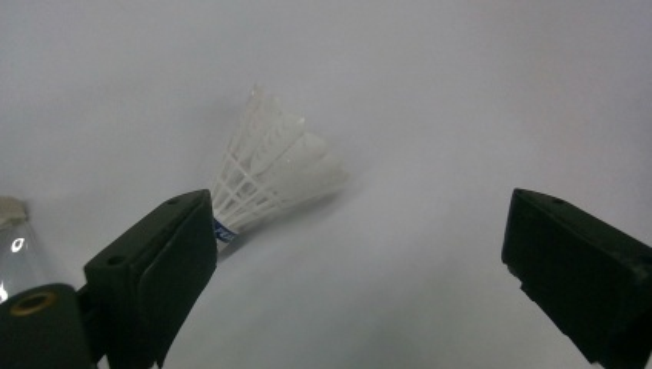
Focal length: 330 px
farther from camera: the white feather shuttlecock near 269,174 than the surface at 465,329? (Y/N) N
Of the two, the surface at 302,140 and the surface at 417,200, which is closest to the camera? surface at 302,140
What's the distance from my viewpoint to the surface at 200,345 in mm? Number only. 152
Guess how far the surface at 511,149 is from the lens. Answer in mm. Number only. 221
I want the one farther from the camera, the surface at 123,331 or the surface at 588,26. surface at 588,26
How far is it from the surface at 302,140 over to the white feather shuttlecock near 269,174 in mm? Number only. 20
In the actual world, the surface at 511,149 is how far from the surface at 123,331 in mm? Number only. 231
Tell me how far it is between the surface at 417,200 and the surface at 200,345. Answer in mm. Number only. 136
